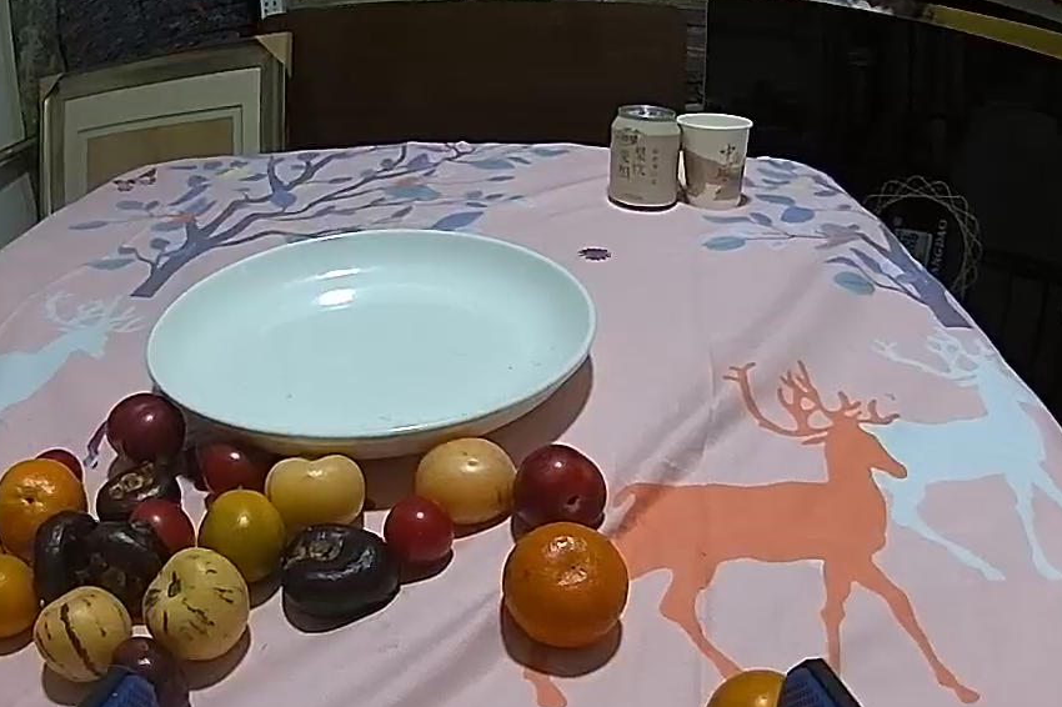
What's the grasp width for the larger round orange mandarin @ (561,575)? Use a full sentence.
A gripper closing on the larger round orange mandarin @ (561,575) needs an opening of about 2 inches.
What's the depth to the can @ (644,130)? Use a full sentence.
The distance between the lens and the can @ (644,130) is 25 inches.
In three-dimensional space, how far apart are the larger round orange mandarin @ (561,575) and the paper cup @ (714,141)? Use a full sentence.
The paper cup @ (714,141) lies at a distance from the larger round orange mandarin @ (561,575) of about 21 inches.
